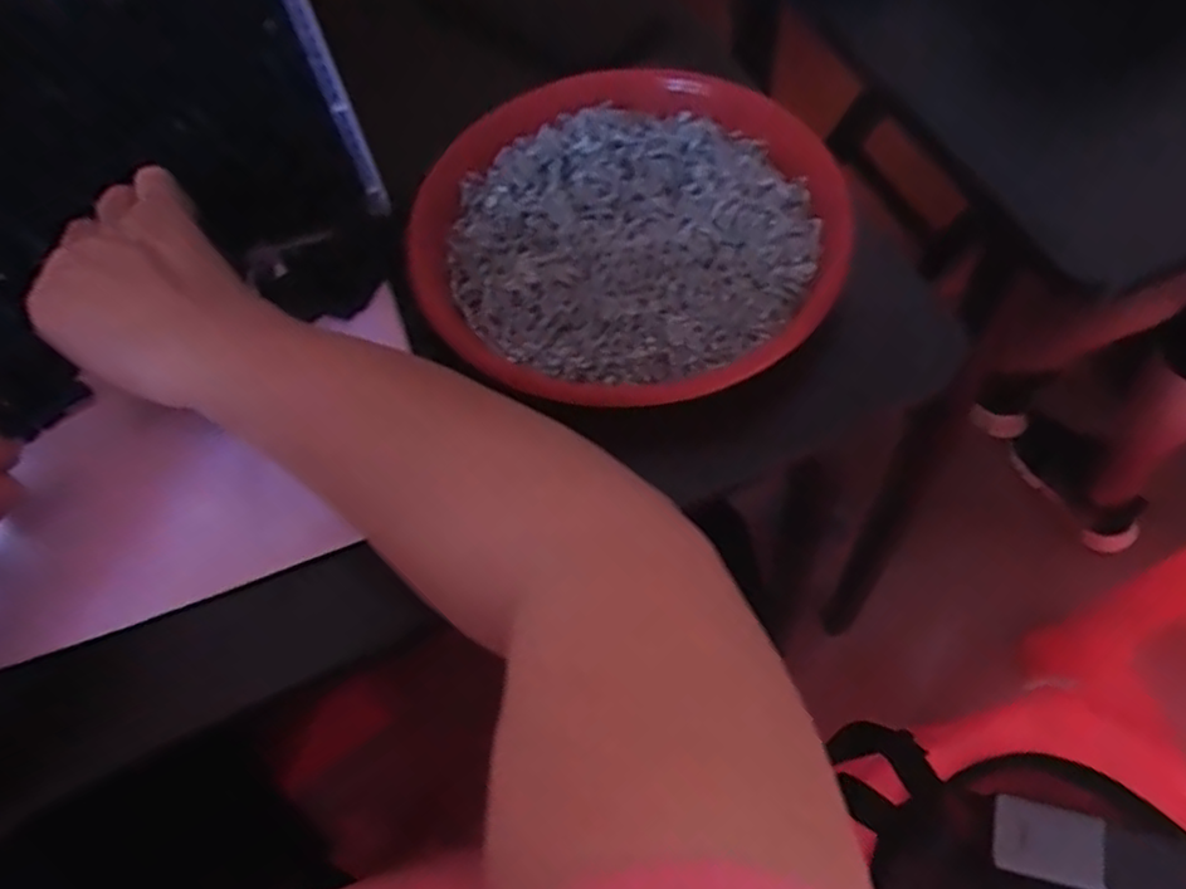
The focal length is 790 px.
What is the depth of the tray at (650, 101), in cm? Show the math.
Endpoints: (405, 237), (854, 237)
True size ≈ 25.1 cm
Size in pixels = 854 - 405 = 449 px
Depth = focal length * true size / size in pixels = 790 * 25.1 / 449 = 44.2 cm
